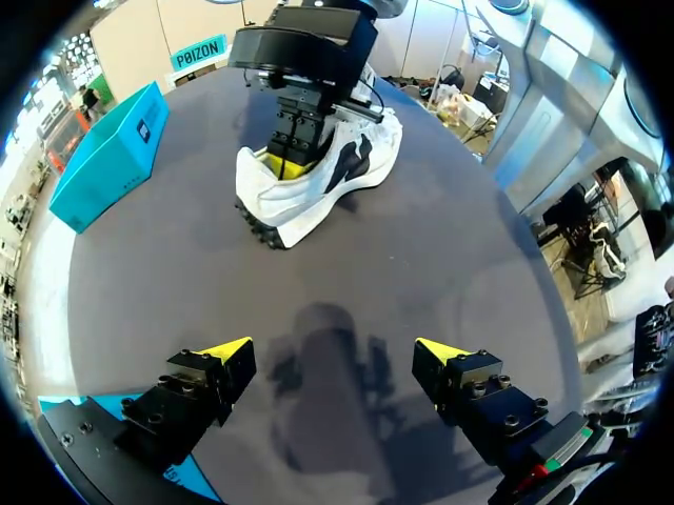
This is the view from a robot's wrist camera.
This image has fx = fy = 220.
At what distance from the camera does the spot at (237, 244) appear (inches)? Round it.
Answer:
about 11 in
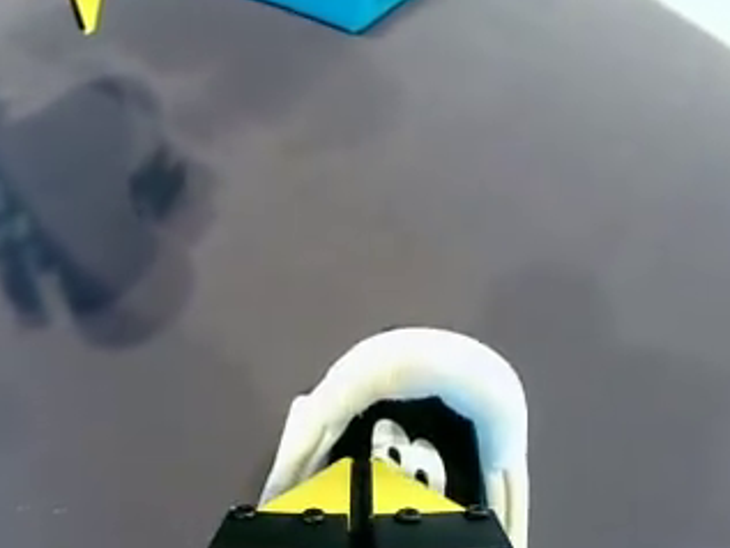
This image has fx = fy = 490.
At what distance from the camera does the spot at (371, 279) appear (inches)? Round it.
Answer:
about 9 in
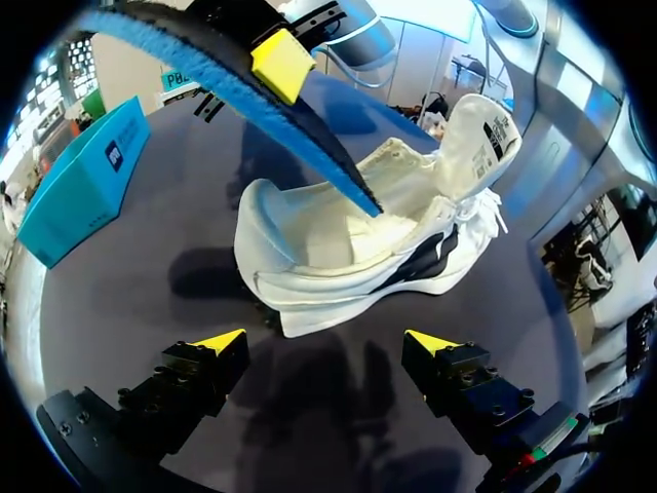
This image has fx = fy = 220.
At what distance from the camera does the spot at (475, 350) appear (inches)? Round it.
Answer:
about 3 in
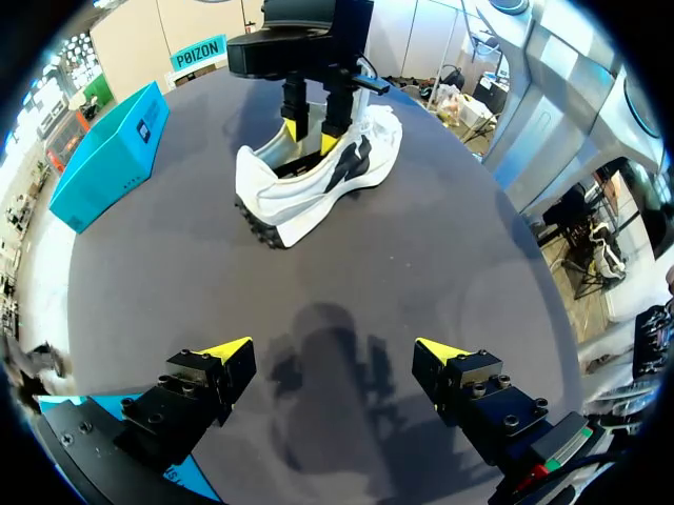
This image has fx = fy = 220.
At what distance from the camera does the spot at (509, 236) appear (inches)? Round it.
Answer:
about 11 in
